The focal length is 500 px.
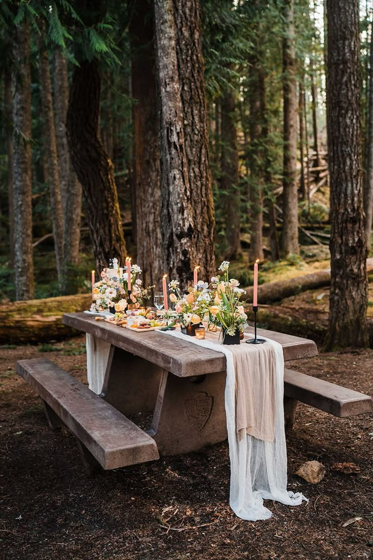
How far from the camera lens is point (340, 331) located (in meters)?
7.18

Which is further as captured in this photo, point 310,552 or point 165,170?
point 165,170

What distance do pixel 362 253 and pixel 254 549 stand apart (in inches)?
198

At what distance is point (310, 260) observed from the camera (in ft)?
46.3

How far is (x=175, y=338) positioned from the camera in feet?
12.7

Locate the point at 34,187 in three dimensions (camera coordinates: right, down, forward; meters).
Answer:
(-6.24, -3.79, 20.45)

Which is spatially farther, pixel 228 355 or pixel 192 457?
pixel 192 457

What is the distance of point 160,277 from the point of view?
7559 mm

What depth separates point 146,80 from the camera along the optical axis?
8.32 metres

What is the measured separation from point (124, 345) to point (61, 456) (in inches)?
43.1

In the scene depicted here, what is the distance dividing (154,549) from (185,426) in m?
1.32

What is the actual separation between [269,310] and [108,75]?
31.2 feet

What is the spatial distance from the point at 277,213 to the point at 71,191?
9.69 meters

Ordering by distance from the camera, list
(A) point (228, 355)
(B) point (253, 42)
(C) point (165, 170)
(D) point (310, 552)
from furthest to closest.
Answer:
(B) point (253, 42) > (C) point (165, 170) > (A) point (228, 355) > (D) point (310, 552)

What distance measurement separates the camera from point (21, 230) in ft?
35.8

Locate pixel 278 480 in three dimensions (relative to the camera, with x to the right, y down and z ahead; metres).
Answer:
(0.62, 1.35, 3.36)

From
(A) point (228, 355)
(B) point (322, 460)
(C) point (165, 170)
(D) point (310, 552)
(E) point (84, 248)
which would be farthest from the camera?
(E) point (84, 248)

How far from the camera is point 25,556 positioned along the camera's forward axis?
108 inches

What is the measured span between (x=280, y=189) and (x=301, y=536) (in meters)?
17.4

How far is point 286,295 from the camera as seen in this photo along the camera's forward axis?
10.5m

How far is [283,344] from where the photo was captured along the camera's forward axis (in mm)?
3533

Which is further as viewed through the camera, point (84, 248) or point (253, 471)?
point (84, 248)

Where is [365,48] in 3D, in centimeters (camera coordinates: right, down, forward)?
(620, -803, 1733)
